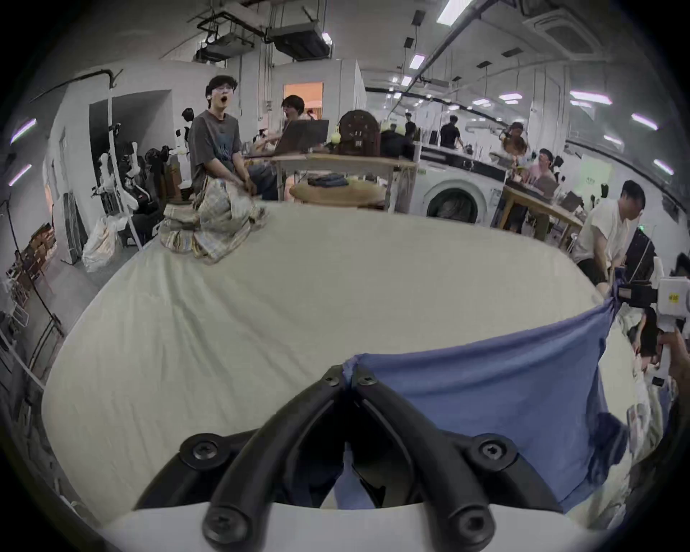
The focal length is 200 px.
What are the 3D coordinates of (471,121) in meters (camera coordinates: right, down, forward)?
(4.284, -5.297, 4.750)

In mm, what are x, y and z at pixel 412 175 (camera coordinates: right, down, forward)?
(386, -584, 1044)

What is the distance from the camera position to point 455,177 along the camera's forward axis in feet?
3.178

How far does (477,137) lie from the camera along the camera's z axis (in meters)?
4.961

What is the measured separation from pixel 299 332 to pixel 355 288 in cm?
14.9

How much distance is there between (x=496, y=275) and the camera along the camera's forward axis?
1.596 feet

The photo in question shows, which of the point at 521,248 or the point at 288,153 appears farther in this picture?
the point at 288,153

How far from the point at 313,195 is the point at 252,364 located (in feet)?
4.256

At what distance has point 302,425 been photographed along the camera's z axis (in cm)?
6.1

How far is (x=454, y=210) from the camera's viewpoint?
44.41 inches

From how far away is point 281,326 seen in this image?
12.93 inches

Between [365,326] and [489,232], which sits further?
[489,232]

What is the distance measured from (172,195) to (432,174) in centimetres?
449.3

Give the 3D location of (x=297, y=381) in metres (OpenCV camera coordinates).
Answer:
(-0.067, 0.146, 0.257)

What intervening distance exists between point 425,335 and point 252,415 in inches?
11.75

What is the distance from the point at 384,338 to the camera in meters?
0.323

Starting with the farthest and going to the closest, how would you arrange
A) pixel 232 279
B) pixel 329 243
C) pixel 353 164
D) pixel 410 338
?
pixel 353 164, pixel 329 243, pixel 232 279, pixel 410 338

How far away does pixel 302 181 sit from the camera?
1.639 meters

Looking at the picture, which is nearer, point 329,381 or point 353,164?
point 329,381

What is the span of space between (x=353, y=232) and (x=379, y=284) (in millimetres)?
244

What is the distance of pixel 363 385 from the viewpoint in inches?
3.38

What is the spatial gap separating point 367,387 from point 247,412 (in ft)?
0.752

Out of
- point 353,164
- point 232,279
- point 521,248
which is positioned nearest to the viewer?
point 232,279
